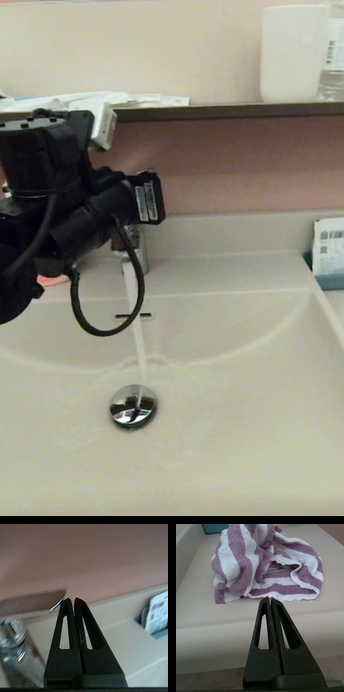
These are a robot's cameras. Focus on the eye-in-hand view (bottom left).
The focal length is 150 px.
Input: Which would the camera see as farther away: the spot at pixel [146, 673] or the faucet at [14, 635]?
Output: spot at pixel [146, 673]
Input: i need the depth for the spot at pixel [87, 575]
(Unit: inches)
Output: 11.2
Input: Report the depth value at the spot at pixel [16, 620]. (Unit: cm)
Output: 16.9
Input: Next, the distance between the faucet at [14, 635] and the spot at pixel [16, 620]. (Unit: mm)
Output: 20
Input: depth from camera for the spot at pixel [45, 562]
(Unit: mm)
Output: 230
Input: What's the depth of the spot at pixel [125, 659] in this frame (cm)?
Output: 33.1
